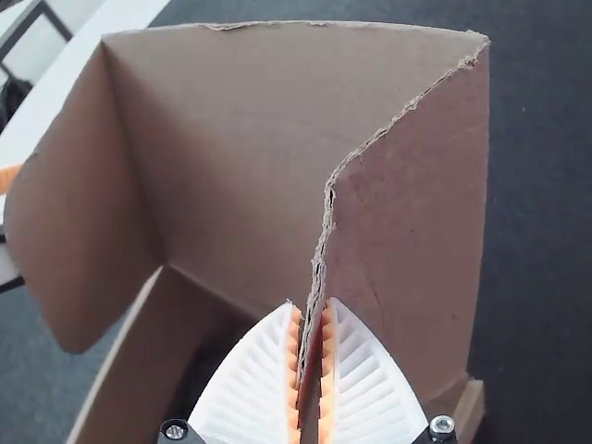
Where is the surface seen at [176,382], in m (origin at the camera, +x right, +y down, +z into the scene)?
(-0.076, 0.090, 0.288)

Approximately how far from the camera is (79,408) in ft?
1.148

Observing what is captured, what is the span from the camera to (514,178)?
320mm

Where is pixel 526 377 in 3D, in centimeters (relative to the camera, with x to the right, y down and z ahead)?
(12.6, 8.2, 25.1)

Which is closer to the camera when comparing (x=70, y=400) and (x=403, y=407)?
(x=403, y=407)

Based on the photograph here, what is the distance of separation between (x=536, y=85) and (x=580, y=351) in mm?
219

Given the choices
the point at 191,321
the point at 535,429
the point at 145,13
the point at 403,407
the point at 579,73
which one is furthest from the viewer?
the point at 145,13

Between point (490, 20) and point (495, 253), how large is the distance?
249 millimetres

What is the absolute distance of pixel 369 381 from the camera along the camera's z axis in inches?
4.34

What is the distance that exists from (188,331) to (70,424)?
0.528 ft

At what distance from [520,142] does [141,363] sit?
0.957 ft

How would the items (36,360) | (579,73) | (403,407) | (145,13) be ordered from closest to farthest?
(403,407) < (579,73) < (36,360) < (145,13)

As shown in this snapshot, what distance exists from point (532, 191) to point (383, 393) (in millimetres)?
253

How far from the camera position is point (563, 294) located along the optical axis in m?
0.266

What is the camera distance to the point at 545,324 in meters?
0.263

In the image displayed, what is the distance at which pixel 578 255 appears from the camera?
0.899 feet

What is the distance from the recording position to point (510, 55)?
380 mm

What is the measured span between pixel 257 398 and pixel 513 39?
0.405 meters

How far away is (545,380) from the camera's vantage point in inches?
9.65

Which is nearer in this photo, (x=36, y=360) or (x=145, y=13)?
(x=36, y=360)

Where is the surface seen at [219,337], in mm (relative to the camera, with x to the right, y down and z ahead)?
(-51, 64, 307)

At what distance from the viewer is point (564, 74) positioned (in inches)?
13.76

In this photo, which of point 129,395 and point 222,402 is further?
point 129,395
